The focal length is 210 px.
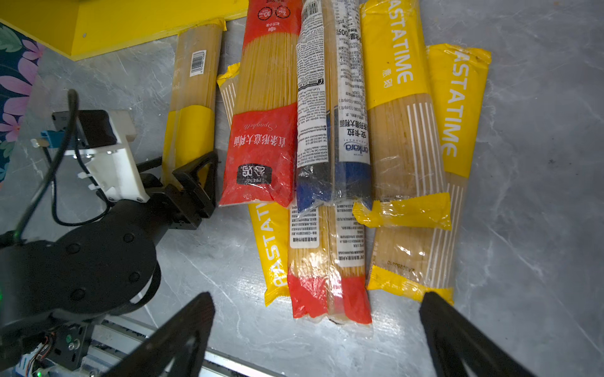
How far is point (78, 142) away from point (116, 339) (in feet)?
0.942

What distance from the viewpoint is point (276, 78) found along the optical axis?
0.854 ft

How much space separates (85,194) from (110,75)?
0.214 m

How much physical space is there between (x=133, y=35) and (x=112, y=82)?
0.092 metres

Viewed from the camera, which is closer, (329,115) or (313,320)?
(329,115)

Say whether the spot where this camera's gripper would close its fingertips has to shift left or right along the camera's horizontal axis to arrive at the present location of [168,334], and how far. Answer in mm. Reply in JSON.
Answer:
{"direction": "left", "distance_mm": 48}

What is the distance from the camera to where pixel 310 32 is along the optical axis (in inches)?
9.79

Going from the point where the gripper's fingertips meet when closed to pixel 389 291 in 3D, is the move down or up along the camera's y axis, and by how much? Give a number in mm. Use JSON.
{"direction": "down", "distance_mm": 56}

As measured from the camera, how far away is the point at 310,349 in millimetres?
248

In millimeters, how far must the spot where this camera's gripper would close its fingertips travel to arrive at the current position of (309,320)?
191

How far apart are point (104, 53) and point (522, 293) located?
0.738 m

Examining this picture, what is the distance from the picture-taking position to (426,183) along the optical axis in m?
0.191

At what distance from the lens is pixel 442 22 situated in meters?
0.269

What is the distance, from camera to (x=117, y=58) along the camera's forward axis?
0.404 meters

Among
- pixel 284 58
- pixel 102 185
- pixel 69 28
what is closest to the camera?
pixel 102 185

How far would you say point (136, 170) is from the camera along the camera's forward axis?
21.6 centimetres

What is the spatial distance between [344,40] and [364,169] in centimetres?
14.1

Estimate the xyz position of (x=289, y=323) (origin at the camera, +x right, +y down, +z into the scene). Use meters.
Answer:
(-0.033, 0.162, 0.258)

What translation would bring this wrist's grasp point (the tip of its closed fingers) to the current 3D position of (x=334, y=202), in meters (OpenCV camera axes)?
(0.019, -0.031, 0.115)

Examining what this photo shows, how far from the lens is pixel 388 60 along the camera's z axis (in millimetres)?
236

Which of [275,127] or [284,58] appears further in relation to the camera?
[284,58]

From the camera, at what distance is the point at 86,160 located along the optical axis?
202 mm

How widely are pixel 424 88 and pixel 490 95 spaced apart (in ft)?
0.311

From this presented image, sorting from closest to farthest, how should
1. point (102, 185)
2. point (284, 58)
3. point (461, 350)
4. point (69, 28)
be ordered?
point (461, 350) → point (102, 185) → point (284, 58) → point (69, 28)

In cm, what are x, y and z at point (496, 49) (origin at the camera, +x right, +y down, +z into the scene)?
(21.2, -14.7, 24.9)

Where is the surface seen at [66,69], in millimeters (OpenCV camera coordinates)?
(-514, -215, 434)
